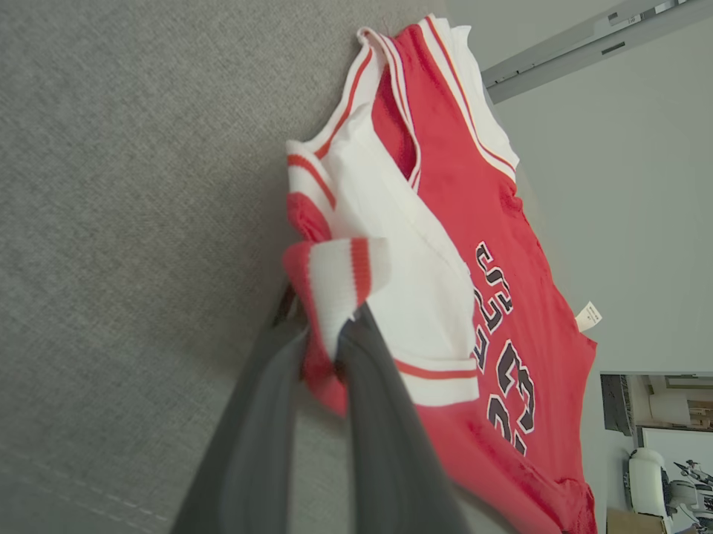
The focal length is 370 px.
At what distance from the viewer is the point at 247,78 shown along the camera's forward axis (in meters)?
0.14

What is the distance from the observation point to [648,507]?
8.266ft

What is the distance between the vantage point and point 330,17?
0.18 meters

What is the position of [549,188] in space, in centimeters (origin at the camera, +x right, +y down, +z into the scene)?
(44.4, -18.3, 88.7)

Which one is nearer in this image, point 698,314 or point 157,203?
point 157,203

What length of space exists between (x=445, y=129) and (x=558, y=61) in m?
0.62

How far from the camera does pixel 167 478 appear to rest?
120 mm

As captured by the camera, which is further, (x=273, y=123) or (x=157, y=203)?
(x=273, y=123)

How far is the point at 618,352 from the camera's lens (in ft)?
3.86

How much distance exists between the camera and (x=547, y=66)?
0.71m

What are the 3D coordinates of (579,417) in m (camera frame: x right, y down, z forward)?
(0.239, 0.162, 0.419)

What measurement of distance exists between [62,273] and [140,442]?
2.42 inches

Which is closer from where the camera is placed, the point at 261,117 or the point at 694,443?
the point at 261,117

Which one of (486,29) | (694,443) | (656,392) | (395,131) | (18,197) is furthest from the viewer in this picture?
(656,392)

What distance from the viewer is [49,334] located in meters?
0.09

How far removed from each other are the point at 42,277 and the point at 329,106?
139mm

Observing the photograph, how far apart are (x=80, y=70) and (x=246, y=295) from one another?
9.1 centimetres

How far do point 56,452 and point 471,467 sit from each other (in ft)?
0.70

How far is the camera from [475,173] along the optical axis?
27.5cm

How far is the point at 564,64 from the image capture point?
700 mm

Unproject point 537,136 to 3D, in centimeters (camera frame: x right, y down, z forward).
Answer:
(38.4, -28.0, 81.2)

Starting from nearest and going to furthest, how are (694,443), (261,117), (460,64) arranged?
(261,117)
(460,64)
(694,443)

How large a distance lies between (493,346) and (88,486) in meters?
0.24
